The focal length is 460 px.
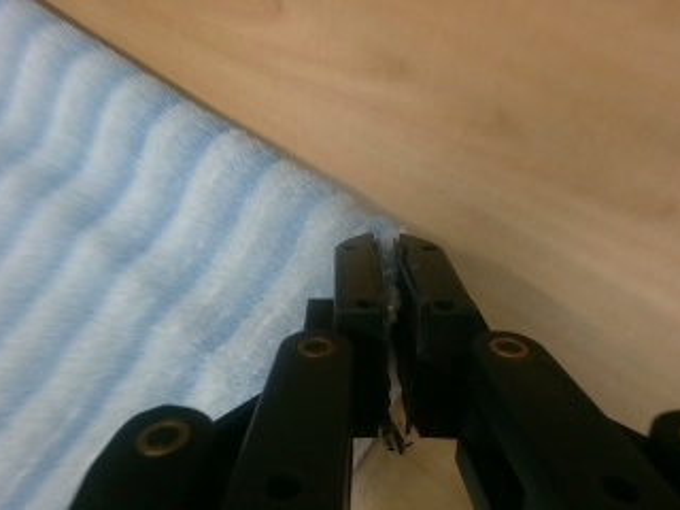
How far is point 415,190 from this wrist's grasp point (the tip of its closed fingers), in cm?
3.6

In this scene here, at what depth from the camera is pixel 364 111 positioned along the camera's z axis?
0.142m

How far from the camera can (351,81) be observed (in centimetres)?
14.5

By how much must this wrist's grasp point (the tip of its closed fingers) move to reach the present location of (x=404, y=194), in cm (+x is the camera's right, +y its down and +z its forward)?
(1.0, -2.4, 2.2)

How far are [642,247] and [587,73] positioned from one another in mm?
54

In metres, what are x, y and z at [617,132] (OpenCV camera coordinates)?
(0.079, -0.035, 0.130)

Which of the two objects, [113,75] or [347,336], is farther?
[113,75]

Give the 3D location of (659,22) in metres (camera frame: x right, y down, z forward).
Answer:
(0.095, -0.069, 0.136)

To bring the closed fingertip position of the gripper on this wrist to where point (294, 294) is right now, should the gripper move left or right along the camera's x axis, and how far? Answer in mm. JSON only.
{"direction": "left", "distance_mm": 20}

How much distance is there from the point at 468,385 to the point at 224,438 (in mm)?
38

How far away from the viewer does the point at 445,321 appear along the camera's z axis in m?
0.075

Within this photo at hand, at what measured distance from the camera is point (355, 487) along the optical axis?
116mm

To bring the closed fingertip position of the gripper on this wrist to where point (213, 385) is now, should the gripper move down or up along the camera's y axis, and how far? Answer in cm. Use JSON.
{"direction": "down", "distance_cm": 2.4}

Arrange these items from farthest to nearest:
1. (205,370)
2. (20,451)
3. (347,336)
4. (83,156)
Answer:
(83,156)
(20,451)
(205,370)
(347,336)

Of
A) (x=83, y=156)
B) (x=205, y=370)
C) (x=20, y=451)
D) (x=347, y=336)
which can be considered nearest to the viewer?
(x=347, y=336)

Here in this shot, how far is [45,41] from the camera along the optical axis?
0.161 m

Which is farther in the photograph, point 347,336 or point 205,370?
point 205,370

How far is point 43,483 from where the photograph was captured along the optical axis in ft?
0.420

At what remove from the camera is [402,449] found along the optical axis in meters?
0.112

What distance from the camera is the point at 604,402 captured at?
11.6 cm

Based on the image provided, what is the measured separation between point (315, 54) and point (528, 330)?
10.6 cm

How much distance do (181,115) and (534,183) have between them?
0.110 meters

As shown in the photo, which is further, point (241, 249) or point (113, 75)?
point (113, 75)

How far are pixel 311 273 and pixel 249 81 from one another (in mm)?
74

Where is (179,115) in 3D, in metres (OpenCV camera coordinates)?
(-0.051, -0.045, 0.148)

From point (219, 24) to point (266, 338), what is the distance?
112mm

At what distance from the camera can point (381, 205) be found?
0.135 m
